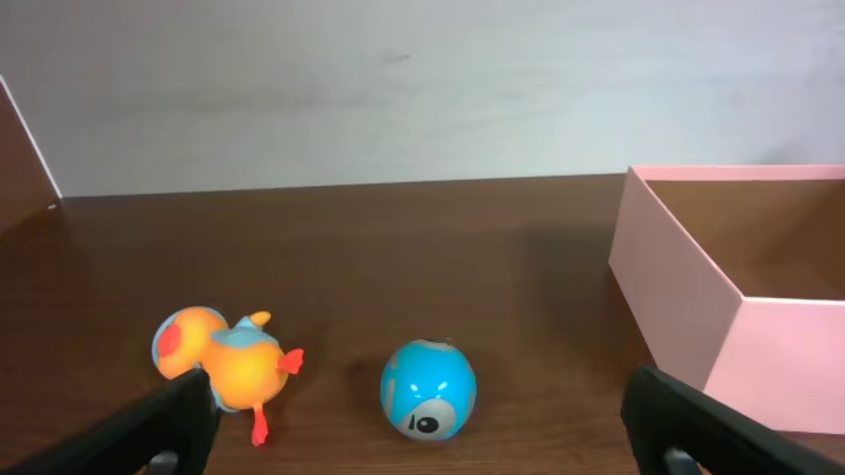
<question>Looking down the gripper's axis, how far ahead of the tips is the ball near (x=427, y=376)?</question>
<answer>Measured along the approach axis, the fingertips are short of the ball near (x=427, y=376) by 4.5 inches.</answer>
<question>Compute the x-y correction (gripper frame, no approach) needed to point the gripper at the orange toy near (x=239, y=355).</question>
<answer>To line the gripper up with the orange toy near (x=239, y=355) in its own frame, it should move 4.6 inches to the left and 4.5 inches down.</answer>
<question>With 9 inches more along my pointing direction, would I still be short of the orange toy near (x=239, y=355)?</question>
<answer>No.</answer>
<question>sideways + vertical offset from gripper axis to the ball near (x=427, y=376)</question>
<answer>In the end effector's frame, pointing the fingers straight at the ball near (x=427, y=376) calls for a shift of 0.1 inches to the right and 4.2 inches down.</answer>
